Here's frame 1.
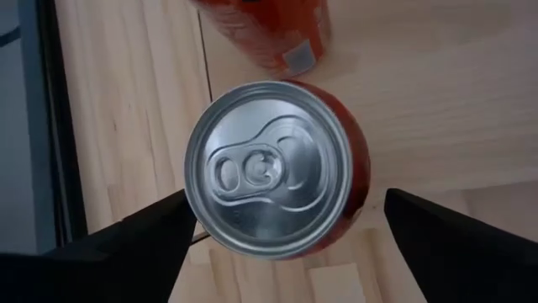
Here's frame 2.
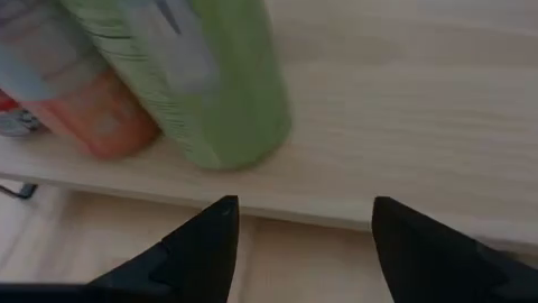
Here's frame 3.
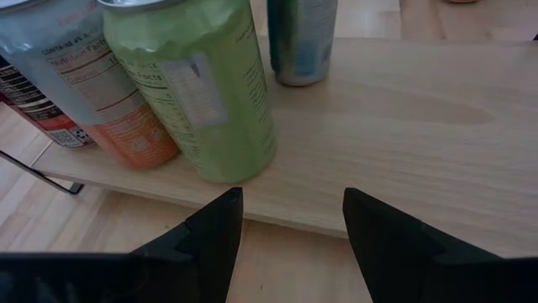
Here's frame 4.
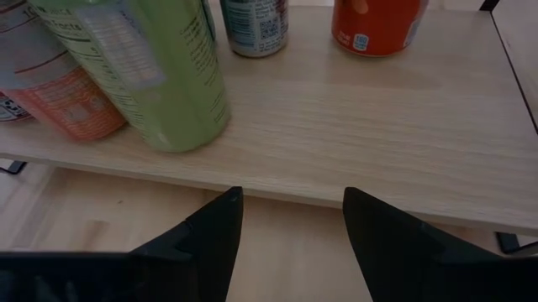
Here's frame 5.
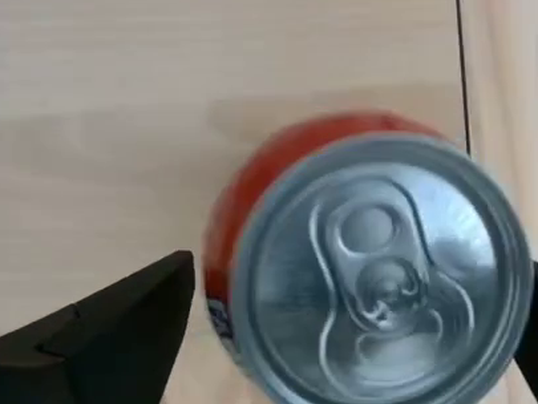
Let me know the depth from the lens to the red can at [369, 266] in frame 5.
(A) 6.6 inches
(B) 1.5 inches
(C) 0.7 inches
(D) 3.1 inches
D
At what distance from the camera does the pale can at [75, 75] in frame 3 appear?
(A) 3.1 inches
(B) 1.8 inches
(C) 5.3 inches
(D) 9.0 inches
C
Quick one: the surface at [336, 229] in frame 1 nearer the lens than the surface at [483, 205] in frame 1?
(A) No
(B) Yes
B
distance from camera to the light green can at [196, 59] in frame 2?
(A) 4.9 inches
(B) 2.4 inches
A
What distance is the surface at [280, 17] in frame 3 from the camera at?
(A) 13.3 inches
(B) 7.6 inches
B
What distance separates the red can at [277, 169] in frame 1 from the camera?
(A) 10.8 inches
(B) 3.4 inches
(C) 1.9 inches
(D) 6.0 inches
B
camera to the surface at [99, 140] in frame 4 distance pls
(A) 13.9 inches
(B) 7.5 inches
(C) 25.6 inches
B
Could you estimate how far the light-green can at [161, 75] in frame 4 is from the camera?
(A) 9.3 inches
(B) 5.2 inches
B
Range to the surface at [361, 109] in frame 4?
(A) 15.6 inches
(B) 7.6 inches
B
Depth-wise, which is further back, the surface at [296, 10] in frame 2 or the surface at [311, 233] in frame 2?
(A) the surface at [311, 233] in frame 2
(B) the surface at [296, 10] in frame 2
B
